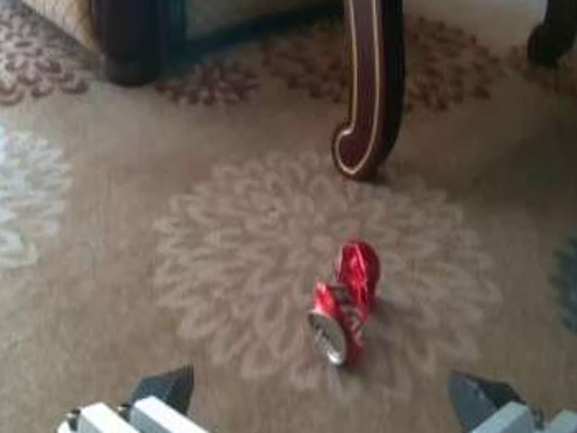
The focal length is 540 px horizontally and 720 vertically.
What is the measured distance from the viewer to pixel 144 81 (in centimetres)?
105.6

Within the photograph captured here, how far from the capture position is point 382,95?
2.475 feet

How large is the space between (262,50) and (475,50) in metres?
0.509

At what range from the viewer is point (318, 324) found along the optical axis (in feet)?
1.799

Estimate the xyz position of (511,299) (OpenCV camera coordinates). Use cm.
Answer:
(26.5, 7.4, 63.7)

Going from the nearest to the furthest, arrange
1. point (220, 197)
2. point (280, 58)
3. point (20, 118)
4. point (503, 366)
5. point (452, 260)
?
point (503, 366), point (452, 260), point (220, 197), point (20, 118), point (280, 58)

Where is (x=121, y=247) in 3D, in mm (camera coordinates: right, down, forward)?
(-211, 29, 684)

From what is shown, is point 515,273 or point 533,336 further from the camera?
point 515,273

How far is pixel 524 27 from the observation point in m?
1.419

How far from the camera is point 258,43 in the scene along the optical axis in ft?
4.092

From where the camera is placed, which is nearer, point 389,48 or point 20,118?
point 389,48

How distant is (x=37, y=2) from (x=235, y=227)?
691 millimetres

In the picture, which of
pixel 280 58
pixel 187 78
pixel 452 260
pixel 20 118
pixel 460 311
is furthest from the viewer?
pixel 280 58

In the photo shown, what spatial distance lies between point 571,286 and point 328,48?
0.739 meters

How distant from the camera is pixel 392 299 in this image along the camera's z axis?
0.630 m

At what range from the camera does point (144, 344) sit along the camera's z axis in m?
0.567

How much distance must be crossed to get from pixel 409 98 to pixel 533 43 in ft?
1.255

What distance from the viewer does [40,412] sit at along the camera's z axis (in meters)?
0.501

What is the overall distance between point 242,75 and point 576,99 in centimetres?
68.6

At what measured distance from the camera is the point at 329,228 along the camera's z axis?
2.390 feet

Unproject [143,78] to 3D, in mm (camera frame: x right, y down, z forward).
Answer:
(-285, -203, 1053)

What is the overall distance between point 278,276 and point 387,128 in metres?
0.250

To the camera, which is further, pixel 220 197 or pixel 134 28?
pixel 134 28
